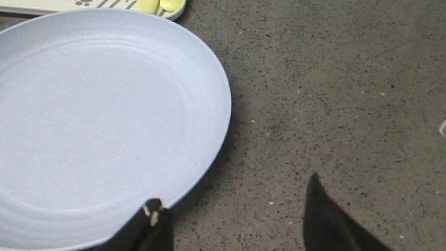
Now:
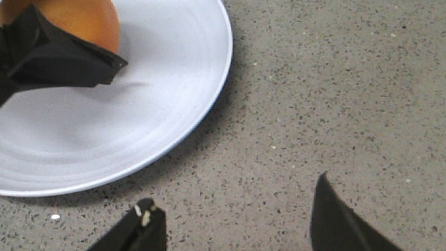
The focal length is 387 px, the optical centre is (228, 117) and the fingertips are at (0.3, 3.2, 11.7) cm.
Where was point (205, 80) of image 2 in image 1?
[206, 138]
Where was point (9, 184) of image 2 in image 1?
[14, 241]
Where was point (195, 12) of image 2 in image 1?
[196, 72]
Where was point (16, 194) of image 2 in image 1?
out of view
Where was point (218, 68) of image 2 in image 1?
[218, 126]
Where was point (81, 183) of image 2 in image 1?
[84, 241]
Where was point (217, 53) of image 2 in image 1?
[216, 111]
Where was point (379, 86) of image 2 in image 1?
[371, 143]
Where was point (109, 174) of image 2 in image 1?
[110, 232]
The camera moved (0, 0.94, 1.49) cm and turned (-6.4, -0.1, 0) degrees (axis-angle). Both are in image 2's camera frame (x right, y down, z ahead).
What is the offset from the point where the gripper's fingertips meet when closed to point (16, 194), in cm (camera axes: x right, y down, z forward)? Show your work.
Same point in image 1: out of view, so can't triangulate
Estimated depth ~ 21.0 cm
Right of the camera ~ -11.3 cm
Down from the camera ~ 4.1 cm
From the fingertips = (right, down, depth) - fingertips = (-11.3, 4.1, 21.0) - (0.3, 3.2, 11.7) = (-11.6, 0.9, 9.3) cm
If I closed now, would that point be between the fingertips? no
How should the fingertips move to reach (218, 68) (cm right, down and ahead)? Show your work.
Same point in image 1: (218, 126)
Lens distortion: small
Without the rotation = (218, 126) rotated by (6.4, 0.1, 0) degrees = (219, 83)
Disparity in y = 83 - 68 = 15 px
Pixels from centre = 83 - 117 = -34 px
Depth = (focal length * move down - pixels from centre * move ahead) / disparity = (387 * 0.94 - (-34) * 1.49) / 15 = (363.78 - (-50.66)) / 15 = 414.44 / 15 = 27.6 cm
Right of the camera = (x - centre x) * depth / focal length = (218 - 228) * 27.6 / 387 = -0.7 cm
Down from the camera = (y - centre y) * depth / focal length = (68 - 117) * 27.6 / 387 = -3.5 cm
From the fingertips = (right, down, depth) - fingertips = (-0.7, -3.5, 27.6) - (0.3, 3.2, 11.7) = (-1.0, -6.7, 15.9) cm
If I closed now, would that point be between the fingertips? no
